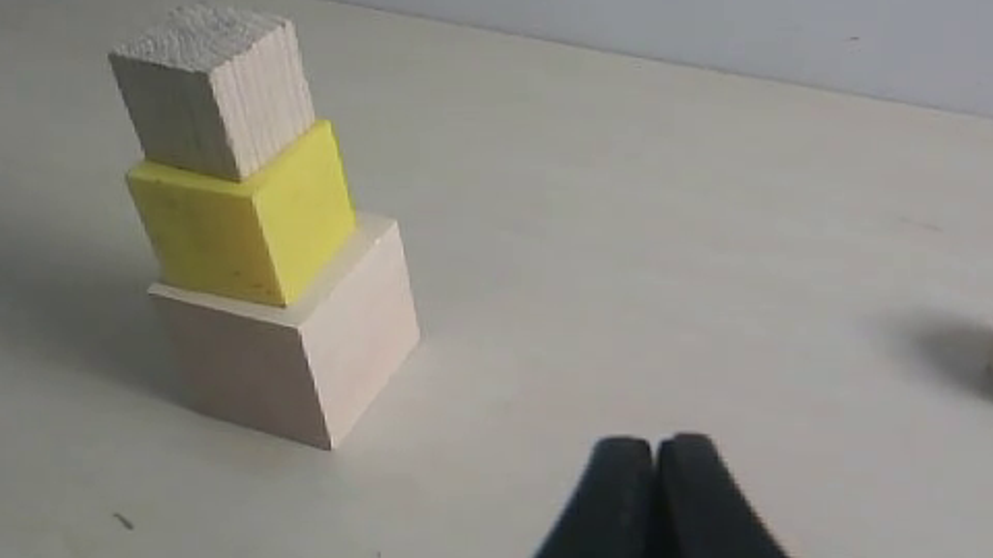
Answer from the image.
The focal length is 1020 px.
Looking at the tiny wood cube at (216, 91), how wide is it? 7 cm
Tell me: the tiny wood cube at (216, 91) or the largest pale wood cube at (298, 370), which is nearer the camera? the tiny wood cube
